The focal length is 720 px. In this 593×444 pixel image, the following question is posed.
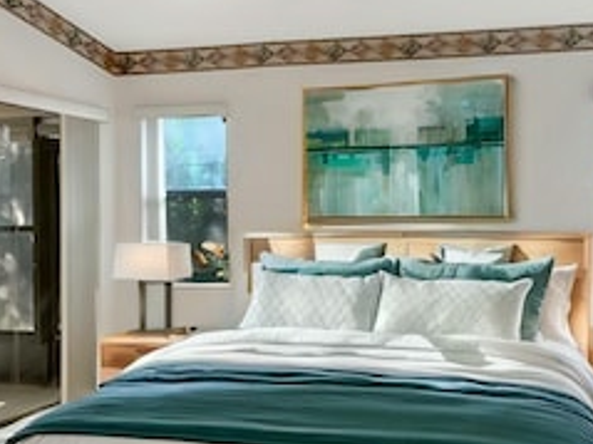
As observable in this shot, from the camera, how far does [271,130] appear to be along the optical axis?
17.0 ft

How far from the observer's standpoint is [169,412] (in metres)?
2.56

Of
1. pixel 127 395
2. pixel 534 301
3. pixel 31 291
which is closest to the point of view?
pixel 127 395

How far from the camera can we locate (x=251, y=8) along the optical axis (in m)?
4.68

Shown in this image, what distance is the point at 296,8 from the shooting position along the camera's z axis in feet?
15.1

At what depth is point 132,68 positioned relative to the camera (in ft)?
18.4

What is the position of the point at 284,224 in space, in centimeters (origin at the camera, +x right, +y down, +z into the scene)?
(-5, 2, 514)

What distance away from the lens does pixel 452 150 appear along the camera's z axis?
180 inches

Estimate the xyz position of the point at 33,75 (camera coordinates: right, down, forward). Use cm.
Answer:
(-156, -91, 496)

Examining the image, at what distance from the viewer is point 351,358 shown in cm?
309

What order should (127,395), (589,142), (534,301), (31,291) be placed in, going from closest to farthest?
1. (127,395)
2. (534,301)
3. (589,142)
4. (31,291)

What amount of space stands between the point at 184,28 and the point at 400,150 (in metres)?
1.67

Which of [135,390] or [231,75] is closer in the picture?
[135,390]

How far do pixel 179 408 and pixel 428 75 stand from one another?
2884mm

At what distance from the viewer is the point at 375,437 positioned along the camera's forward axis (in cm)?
218

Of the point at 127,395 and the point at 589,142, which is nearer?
the point at 127,395

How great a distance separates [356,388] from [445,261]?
5.02 feet

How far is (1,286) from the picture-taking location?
192 inches

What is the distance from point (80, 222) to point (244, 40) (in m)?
1.67

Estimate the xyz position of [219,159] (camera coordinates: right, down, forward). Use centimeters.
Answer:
(-50, -45, 542)

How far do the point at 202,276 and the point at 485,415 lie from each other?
344cm

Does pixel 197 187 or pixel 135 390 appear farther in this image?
pixel 197 187

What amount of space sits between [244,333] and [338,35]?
2165 millimetres
